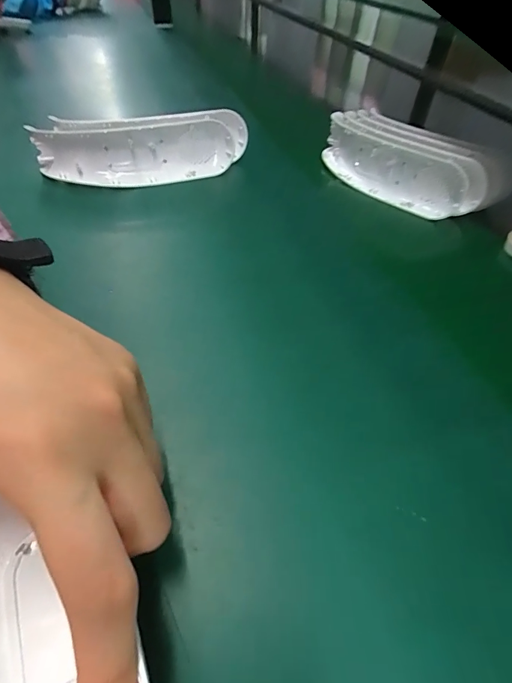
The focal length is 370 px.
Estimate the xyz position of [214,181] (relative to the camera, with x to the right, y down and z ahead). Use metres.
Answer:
(-0.044, -0.171, 0.395)

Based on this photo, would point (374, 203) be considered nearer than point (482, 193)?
No

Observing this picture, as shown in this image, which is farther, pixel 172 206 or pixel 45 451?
pixel 172 206

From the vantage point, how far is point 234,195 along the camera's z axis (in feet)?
1.368

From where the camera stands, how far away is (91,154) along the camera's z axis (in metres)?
0.355

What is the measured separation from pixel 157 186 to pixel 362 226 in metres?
0.233

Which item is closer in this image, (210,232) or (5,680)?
(5,680)

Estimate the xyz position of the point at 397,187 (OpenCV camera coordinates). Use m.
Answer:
(0.150, -0.163, 0.391)

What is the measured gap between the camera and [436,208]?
361mm

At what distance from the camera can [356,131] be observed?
39.5 centimetres

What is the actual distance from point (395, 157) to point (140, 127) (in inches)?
9.85

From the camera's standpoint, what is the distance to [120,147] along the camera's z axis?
359 mm

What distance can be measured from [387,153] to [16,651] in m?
0.437

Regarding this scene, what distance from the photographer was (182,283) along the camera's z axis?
46.4 centimetres

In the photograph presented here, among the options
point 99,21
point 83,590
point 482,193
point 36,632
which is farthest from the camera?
point 99,21

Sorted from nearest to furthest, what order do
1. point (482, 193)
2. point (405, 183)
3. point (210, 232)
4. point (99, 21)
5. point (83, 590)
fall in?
point (83, 590)
point (482, 193)
point (405, 183)
point (210, 232)
point (99, 21)

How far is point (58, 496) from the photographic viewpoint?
0.325ft

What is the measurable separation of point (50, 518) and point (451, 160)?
0.403m

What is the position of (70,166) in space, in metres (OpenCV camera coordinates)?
(-0.181, -0.171, 0.361)

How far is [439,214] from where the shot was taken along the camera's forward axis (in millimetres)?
361

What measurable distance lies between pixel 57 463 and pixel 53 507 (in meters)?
0.011

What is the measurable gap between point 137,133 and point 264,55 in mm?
1772

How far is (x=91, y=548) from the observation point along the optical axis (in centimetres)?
9.7
